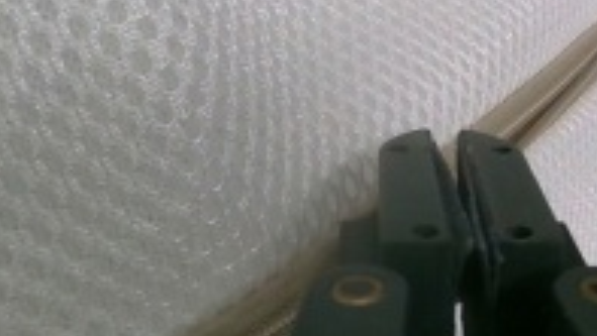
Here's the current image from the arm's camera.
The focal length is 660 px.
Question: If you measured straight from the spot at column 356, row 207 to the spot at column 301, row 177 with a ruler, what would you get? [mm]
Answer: 11 mm

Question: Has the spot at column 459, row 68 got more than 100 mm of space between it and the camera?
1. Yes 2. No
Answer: 1

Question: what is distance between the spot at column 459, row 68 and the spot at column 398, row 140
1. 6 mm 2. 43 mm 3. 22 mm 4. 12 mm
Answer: 2

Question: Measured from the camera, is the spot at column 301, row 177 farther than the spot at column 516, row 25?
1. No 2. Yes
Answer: 1

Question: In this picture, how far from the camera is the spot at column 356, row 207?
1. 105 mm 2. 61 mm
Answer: 1

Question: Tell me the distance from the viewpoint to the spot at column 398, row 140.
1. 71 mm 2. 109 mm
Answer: 2

